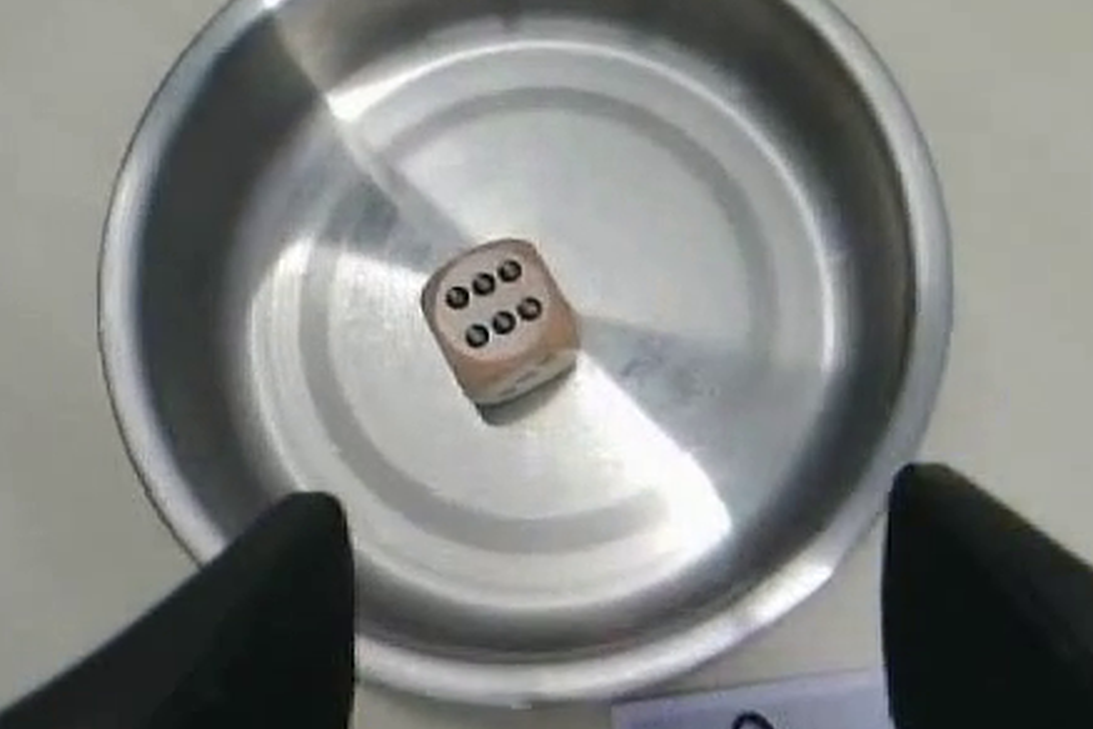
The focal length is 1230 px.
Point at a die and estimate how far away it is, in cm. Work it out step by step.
Location: (502, 320)
Endpoints: (467, 251), (535, 387)
Span in pixels = sqrt((535 - 467)**2 + (387 - 251)**2) = 152 px
Actual span ~ 3.4 cm
Depth = focal length * actual span / span in pixels = 1230 * 3.4 / 152 = 27.5 cm
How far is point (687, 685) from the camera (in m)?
0.27
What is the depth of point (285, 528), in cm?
10.6
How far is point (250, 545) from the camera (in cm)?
10.3
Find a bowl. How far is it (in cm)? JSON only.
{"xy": [585, 71], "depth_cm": 31.5}
